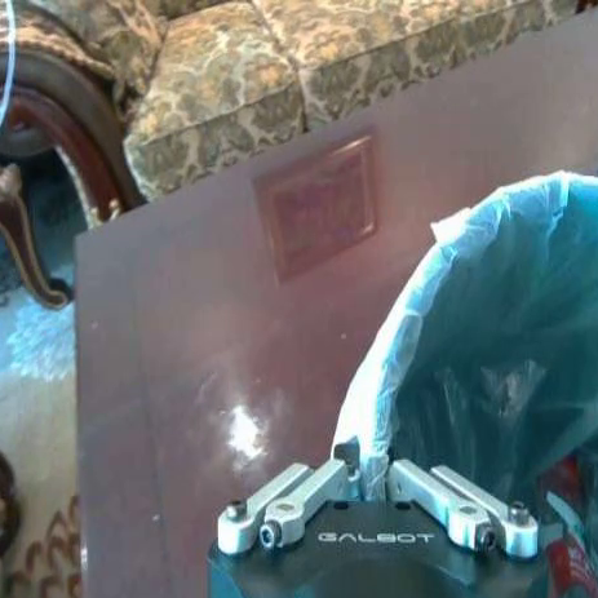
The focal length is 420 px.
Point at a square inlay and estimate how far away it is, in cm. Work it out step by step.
Pixel: (317, 206)
Edges: (266, 232), (374, 185)
Apparent span = √((374 − 266)² + (232 − 185)²) = 118 px
True span ≈ 22.0 cm
Distance = focal length × true span / apparent span = 420 × 22.0 / 118 = 78.3 cm
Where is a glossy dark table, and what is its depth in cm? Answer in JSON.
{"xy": [180, 350], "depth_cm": 64.7}
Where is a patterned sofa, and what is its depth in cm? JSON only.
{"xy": [258, 79], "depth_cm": 121.9}
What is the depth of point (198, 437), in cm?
56.1
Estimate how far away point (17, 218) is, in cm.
123.8
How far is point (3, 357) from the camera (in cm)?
137.3
